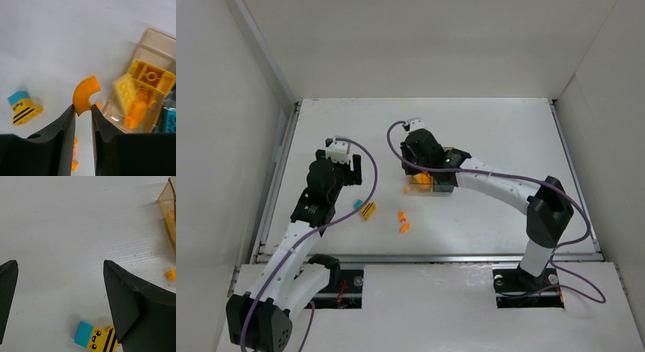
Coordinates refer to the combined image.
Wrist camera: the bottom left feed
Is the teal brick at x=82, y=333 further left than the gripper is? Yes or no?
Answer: no
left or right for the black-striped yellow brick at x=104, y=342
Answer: right
